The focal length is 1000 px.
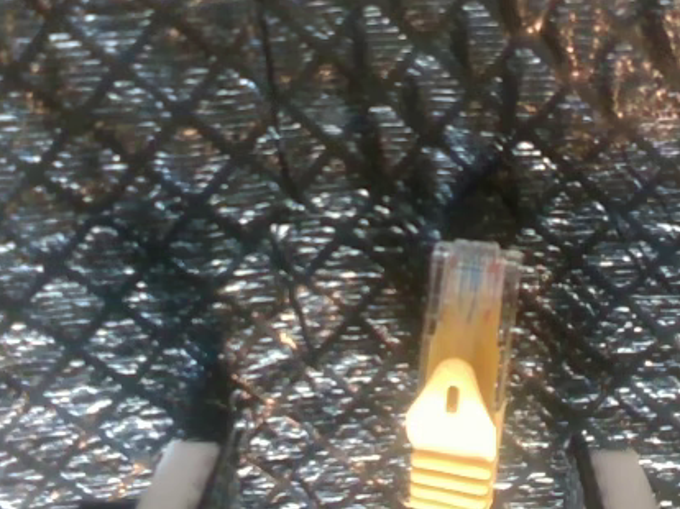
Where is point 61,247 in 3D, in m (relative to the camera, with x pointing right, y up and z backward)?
(-0.036, 0.001, -0.132)

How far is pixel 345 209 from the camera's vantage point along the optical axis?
131 mm

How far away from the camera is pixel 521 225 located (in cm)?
13.1

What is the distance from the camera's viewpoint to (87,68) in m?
0.123

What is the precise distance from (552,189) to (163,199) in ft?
0.165

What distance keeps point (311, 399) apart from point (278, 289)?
0.017 meters

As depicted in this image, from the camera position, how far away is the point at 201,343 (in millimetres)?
138

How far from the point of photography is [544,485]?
14.7cm

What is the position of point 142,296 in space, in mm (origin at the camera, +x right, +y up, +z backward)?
(-26, -6, -135)

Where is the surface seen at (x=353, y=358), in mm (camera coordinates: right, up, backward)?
(2, -15, -139)

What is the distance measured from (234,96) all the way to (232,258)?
22mm

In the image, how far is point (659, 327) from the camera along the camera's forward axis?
13.7 cm

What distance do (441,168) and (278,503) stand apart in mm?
56

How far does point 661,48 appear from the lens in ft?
0.401

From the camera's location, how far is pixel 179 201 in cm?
13.0

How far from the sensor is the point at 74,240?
0.132 meters

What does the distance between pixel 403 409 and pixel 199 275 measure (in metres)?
0.035
